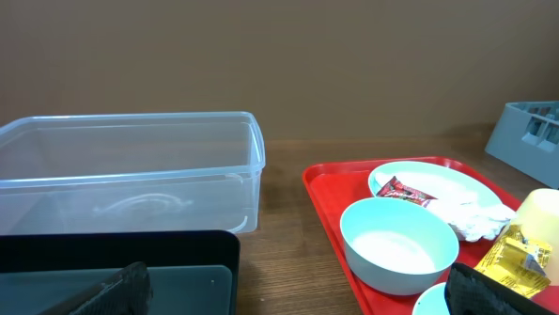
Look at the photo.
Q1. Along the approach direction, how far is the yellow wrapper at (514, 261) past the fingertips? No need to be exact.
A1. approx. 16 cm

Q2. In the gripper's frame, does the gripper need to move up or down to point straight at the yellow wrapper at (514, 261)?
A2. down

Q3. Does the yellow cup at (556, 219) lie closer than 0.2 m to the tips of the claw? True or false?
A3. false

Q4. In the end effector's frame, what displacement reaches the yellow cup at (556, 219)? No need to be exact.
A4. 26 cm to the right, 10 cm down, 18 cm forward

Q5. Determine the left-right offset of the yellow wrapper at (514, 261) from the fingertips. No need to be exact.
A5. 22 cm to the right

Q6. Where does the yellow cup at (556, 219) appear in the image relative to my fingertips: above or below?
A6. above

